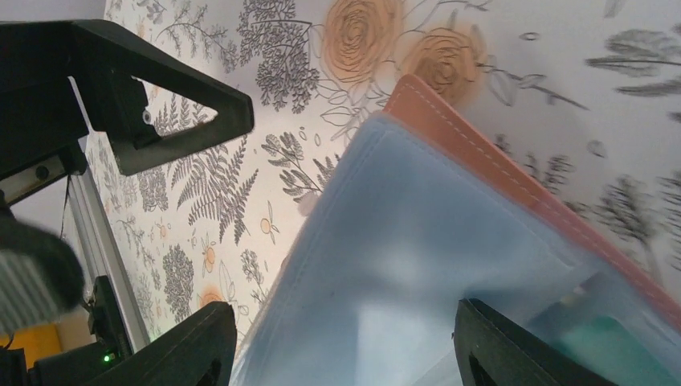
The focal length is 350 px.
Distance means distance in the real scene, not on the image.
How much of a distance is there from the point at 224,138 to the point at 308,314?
84 millimetres

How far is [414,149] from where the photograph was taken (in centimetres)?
9.0

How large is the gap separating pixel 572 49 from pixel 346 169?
0.067 metres

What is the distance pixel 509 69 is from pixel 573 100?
0.020m

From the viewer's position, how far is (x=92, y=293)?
1.341 feet

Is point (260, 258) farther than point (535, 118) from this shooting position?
Yes

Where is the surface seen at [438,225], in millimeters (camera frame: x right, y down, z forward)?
(26, 8, 92)

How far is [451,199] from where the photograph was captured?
8.9 centimetres

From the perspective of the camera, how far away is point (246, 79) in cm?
19.1

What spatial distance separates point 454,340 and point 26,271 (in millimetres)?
99

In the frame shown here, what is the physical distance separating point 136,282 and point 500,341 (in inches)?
13.87

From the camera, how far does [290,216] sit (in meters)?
0.169

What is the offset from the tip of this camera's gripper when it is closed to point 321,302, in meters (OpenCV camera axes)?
(-0.008, -0.002, 0.007)

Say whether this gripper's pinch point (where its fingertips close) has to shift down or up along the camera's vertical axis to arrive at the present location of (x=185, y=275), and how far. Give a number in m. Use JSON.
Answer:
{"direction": "down", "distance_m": 0.025}

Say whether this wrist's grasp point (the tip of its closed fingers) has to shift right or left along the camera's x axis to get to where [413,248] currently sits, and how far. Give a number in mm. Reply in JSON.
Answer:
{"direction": "right", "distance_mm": 18}

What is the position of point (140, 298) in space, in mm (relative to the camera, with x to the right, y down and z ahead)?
(-194, 98, 328)

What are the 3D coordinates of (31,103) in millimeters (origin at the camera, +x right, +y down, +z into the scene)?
(-121, -36, 134)

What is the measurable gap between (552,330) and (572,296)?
11 mm

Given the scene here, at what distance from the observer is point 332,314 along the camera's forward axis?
0.104 m

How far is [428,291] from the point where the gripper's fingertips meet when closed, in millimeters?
24

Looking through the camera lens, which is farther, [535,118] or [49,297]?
[535,118]

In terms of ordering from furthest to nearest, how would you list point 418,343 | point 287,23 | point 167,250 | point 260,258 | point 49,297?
1. point 167,250
2. point 260,258
3. point 287,23
4. point 418,343
5. point 49,297

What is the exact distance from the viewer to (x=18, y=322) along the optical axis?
0.209 feet

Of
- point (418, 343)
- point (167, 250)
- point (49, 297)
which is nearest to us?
point (49, 297)

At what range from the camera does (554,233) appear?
0.082 m

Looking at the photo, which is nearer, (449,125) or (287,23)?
(449,125)

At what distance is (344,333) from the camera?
4.14 inches
